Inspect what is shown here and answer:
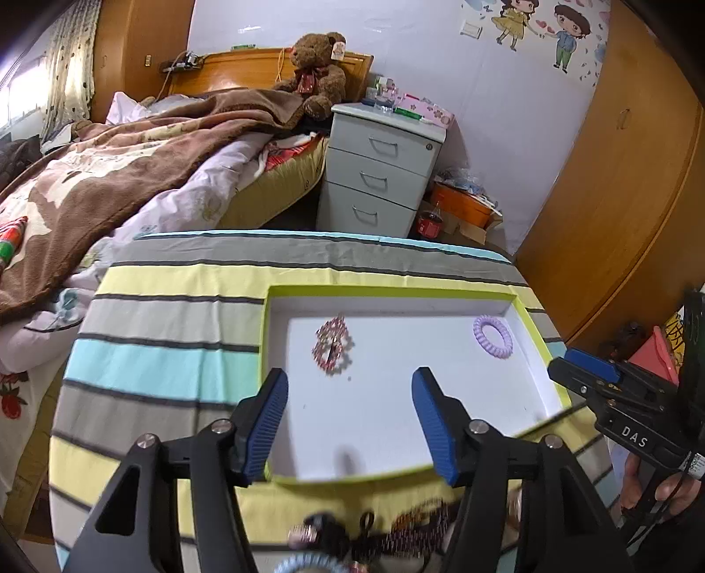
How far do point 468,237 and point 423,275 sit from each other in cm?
92.9

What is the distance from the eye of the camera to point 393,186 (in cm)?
91.0

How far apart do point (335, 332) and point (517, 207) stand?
1.397 metres

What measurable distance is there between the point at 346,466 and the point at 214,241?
0.271m

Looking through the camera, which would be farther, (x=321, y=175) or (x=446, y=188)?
(x=446, y=188)

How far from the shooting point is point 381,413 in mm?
193

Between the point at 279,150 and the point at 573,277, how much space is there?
109.0cm

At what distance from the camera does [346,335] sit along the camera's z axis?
0.234m

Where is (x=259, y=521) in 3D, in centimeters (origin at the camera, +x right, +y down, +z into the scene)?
(-5.7, 13.9, 12.4)

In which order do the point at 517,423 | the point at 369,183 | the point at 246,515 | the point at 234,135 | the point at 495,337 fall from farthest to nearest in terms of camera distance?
the point at 369,183
the point at 234,135
the point at 495,337
the point at 517,423
the point at 246,515

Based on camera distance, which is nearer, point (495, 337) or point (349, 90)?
point (495, 337)

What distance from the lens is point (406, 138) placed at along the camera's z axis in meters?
0.772

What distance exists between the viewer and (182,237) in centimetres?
28.2

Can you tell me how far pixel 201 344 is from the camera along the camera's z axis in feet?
0.658

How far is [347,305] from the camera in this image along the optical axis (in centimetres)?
24.4

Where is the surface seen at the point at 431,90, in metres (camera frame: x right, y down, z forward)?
(0.388, -1.000, 0.941)

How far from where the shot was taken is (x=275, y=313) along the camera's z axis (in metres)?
0.231
